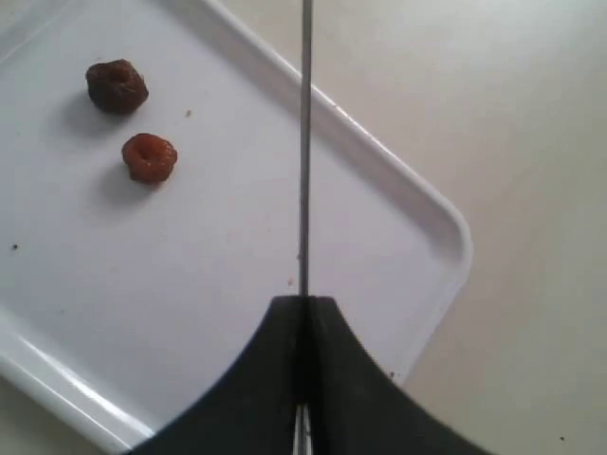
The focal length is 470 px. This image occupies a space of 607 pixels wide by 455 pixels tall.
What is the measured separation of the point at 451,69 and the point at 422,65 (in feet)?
0.065

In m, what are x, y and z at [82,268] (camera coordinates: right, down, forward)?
(-0.098, 0.028, 0.211)

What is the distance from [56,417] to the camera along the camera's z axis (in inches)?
7.84

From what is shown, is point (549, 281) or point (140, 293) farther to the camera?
point (549, 281)

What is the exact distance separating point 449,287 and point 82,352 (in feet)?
0.605

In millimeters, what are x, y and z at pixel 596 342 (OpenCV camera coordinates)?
(174, 80, 279)

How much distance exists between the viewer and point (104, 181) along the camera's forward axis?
220mm

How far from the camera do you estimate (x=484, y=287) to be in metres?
0.265

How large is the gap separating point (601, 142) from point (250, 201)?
0.236 metres

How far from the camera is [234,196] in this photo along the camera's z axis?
23.5cm

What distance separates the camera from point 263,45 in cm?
24.7

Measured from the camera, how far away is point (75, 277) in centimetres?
20.9

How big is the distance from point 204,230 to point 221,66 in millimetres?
87

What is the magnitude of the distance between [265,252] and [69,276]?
0.290ft

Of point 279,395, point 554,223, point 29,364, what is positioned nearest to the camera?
point 279,395

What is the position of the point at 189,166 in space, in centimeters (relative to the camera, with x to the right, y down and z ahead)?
(-5.6, -2.0, 23.2)

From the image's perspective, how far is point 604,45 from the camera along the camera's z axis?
0.323m

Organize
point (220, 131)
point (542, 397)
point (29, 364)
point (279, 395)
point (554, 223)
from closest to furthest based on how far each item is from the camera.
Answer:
1. point (279, 395)
2. point (29, 364)
3. point (220, 131)
4. point (542, 397)
5. point (554, 223)

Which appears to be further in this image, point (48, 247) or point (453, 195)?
point (453, 195)

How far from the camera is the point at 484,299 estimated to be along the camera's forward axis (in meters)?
0.264

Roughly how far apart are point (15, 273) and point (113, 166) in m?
0.062

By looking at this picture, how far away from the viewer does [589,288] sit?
0.933 feet

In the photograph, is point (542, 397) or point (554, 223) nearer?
point (542, 397)
